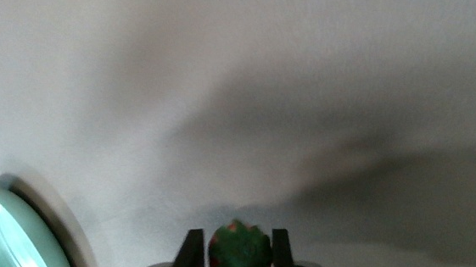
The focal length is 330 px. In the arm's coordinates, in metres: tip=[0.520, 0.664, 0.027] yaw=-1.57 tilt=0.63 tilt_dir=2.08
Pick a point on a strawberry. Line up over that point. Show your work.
Strawberry: pixel (238, 257)
Going straight down, the gripper lands at: (237, 247)
Error right in the picture: about 0.012 m
Error up in the picture: about 0.013 m (as if seen from straight overhead; perspective puts the point's pixel below the landing spot)
Picture right, in the arm's axes = (cos(yaw), sin(yaw)) = (cos(-1.57), sin(-1.57)) = (0.001, -1.000)
Picture up, in the arm's axes = (-sin(yaw), cos(yaw)) = (1.000, 0.001)
Move = error right * picture right + error up * picture up = 0.012 * (0.001, -1.000) + 0.013 * (1.000, 0.001) = (0.013, -0.012) m
Target = tip + move = (0.520, 0.664) + (0.013, -0.012) = (0.533, 0.652) m
Length of the move = sqrt(0.013^2 + (-0.012)^2) = 0.018 m
Lined up before the move (within 0.02 m)? 0.018 < 0.02, so yes
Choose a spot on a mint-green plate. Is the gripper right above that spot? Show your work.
Mint-green plate: pixel (19, 250)
Going straight down, the gripper lands at: (237, 247)
Error right in the picture: about -0.349 m
Error up in the picture: about -0.183 m
Picture right, in the arm's axes = (cos(yaw), sin(yaw)) = (cos(-1.57), sin(-1.57)) = (0.001, -1.000)
Picture up, in the arm's axes = (-sin(yaw), cos(yaw)) = (1.000, 0.001)
Move = error right * picture right + error up * picture up = -0.349 * (0.001, -1.000) + (-0.183) * (1.000, 0.001) = (-0.183, 0.349) m
Target = tip + move = (0.520, 0.664) + (-0.183, 0.349) = (0.337, 1.013) m
Length of the move = sqrt((-0.183)^2 + 0.349^2) = 0.394 m
Lined up (within 0.02 m)? 0.394 >= 0.02, so no
